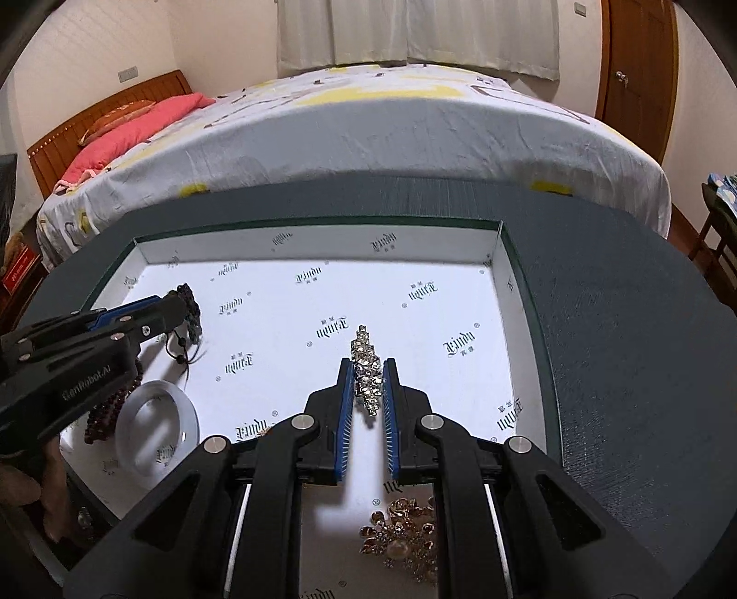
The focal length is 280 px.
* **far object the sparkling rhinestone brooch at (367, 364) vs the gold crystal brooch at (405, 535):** the sparkling rhinestone brooch
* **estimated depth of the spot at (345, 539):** 8.7 cm
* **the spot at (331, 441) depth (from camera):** 7.4 cm
